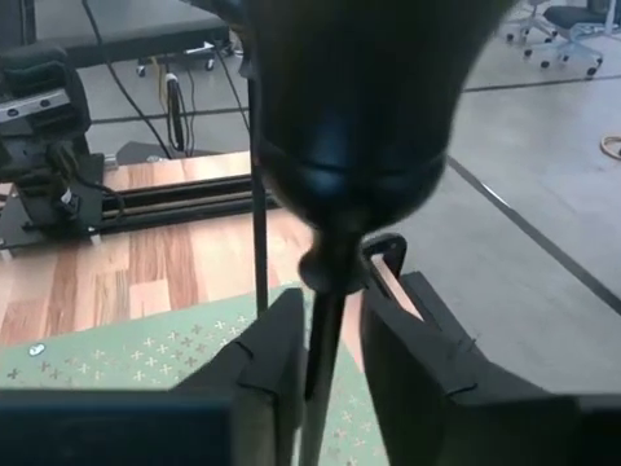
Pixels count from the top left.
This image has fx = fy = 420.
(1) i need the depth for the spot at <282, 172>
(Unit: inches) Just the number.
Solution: 2.8
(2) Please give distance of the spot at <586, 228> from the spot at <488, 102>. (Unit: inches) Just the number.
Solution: 57.3
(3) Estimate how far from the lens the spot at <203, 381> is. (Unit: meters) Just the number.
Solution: 0.061
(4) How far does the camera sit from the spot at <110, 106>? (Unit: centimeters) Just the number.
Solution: 282.1
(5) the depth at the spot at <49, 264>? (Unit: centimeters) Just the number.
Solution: 51.0
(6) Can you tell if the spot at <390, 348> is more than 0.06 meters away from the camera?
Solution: Yes
